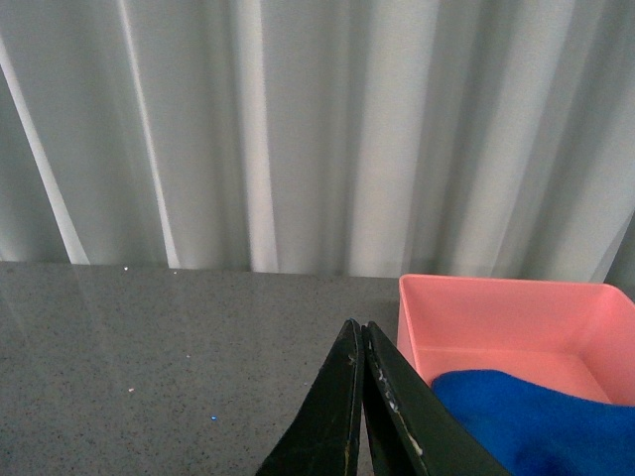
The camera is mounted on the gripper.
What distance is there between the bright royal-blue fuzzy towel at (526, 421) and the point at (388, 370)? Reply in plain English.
Close to 14.9 inches.
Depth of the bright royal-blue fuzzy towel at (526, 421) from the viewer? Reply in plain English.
About 14.7 inches from the camera.
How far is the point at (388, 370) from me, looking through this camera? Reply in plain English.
About 3.1 inches.
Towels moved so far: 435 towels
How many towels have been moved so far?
So far, 435 towels have been moved.
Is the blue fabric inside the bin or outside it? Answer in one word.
Inside
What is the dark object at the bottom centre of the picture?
It is the dark, tapered pair of fingers of the camera's own gripper.
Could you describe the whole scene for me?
A dark gripper reaches up from the bottom of the view over a speckled dark grey surface. To the right sits an open pinkish-orange container with something bright blue and soft-looking in it. Pale grey curtains hang in folds across the background.
